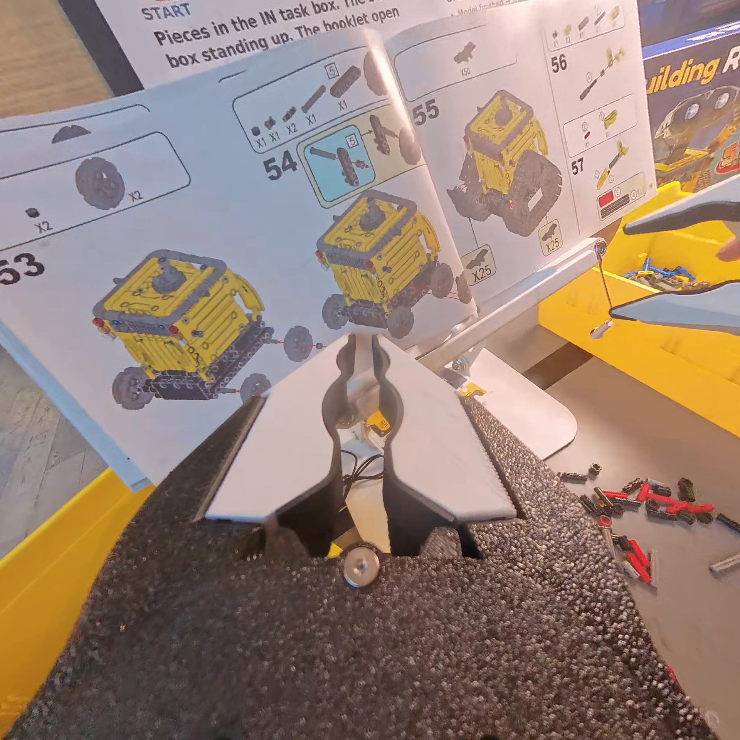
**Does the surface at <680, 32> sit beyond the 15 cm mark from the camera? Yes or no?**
yes

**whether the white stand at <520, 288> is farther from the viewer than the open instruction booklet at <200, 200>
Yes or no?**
yes

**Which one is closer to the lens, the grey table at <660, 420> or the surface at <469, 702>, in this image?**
The surface at <469, 702>.

